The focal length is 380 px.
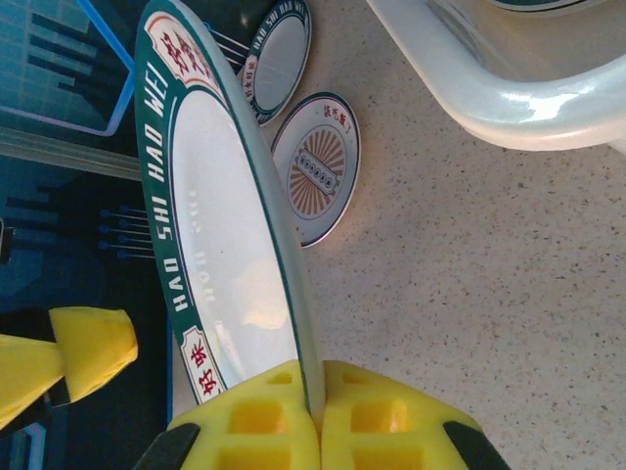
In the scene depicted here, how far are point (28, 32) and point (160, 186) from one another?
58.3cm

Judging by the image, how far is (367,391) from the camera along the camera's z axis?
74 millimetres

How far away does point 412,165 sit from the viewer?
343mm

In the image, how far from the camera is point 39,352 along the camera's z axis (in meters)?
0.169

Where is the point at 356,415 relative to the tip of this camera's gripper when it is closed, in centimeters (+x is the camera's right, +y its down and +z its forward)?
(0.6, -0.2, -2.4)

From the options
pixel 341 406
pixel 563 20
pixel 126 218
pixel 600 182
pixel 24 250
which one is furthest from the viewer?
pixel 126 218

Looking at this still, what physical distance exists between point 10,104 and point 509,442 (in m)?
0.898

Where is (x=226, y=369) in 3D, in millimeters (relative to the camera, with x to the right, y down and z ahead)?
(-44, 65, 191)

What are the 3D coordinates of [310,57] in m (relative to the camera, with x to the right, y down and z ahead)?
(-0.005, -0.235, 0.494)

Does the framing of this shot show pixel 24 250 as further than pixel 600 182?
Yes

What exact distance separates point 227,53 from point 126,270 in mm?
496

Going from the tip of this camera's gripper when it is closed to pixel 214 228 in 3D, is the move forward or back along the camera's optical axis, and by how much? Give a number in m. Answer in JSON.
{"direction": "forward", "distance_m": 0.083}

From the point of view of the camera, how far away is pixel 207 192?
17.0 cm

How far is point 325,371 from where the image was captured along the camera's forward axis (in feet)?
0.267

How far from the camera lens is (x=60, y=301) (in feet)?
2.391

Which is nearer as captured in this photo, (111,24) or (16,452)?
(111,24)

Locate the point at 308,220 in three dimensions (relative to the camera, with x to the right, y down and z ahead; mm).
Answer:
(-7, -21, 446)

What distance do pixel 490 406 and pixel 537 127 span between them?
236 mm

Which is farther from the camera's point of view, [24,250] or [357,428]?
[24,250]

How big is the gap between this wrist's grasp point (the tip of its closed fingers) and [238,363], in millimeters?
103

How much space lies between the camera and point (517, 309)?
0.258 m

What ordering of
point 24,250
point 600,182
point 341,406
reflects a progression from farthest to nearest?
point 24,250, point 600,182, point 341,406

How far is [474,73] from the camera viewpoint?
4.13 inches

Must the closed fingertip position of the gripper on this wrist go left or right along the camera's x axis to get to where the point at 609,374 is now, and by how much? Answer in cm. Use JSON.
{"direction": "right", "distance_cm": 16.6}

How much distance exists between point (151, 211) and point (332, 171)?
0.250m

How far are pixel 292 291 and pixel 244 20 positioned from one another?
2.061 ft

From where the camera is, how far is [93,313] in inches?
8.96
